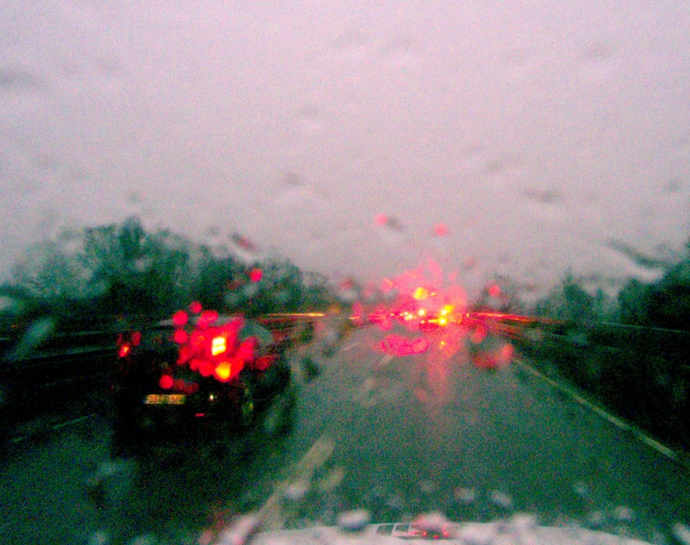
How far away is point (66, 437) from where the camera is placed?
5951 mm

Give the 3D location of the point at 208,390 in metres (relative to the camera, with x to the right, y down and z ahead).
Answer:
(-1.37, 1.21, 6.06)

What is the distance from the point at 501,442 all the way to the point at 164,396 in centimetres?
364

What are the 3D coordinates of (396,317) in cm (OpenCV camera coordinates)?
(673, 552, 6942)

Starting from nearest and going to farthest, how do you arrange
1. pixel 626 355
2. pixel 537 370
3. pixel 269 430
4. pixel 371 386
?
pixel 269 430, pixel 626 355, pixel 371 386, pixel 537 370

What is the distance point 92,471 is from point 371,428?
3107 mm

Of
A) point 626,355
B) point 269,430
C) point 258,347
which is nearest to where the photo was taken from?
point 269,430

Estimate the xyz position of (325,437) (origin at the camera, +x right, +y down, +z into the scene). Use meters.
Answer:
(-0.19, 1.88, 6.57)

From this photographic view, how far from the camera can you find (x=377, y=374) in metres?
12.6

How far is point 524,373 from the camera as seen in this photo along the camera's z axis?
13.1m

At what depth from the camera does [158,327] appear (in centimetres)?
620

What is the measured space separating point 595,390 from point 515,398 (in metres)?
1.79

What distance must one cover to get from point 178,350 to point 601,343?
30.2 feet

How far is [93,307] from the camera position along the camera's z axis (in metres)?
5.98

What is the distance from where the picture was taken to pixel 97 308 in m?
5.97

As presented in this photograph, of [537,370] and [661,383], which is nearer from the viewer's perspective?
[661,383]

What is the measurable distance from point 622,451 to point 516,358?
10.7 m

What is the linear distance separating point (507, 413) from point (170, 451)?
14.9 feet

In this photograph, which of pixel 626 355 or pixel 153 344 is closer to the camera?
pixel 153 344

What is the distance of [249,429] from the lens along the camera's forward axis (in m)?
7.27

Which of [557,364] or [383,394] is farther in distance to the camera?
[557,364]

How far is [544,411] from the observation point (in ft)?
25.7

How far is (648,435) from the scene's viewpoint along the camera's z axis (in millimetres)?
6251
